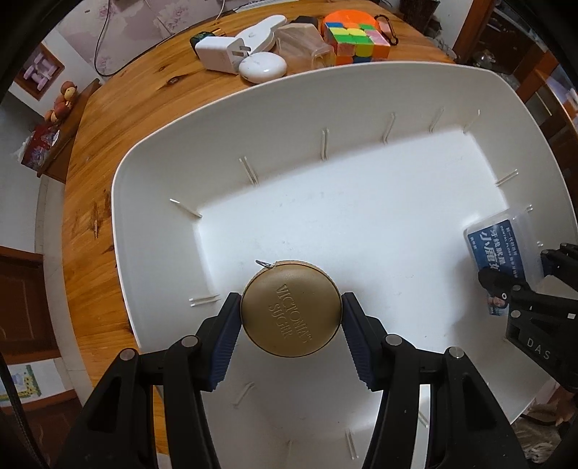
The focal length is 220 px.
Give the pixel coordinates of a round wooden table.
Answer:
(119, 108)

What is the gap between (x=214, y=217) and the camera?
0.534 ft

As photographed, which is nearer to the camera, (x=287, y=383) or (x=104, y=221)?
(x=287, y=383)

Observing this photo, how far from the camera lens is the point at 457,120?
14.8 cm

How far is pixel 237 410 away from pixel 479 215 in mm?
248

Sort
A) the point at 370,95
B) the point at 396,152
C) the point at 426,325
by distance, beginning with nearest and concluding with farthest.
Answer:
the point at 370,95
the point at 426,325
the point at 396,152

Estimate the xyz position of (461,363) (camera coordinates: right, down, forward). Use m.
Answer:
(0.062, 0.044, 0.053)

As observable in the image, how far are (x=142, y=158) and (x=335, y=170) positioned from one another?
133 millimetres

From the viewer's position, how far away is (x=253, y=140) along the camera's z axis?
120 millimetres

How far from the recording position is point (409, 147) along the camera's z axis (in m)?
0.16

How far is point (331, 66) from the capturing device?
16.2cm

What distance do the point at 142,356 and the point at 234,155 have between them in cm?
11.9

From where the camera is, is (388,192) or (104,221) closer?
(388,192)

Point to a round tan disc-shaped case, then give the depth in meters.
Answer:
[290, 308], 0.103 meters

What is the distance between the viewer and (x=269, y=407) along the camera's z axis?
13.6 cm

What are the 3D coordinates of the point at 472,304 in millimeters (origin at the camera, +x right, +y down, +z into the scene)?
(154, 53, 135)

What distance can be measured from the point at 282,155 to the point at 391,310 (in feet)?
0.44

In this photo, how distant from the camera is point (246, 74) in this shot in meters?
0.17

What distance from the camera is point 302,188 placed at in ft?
0.53
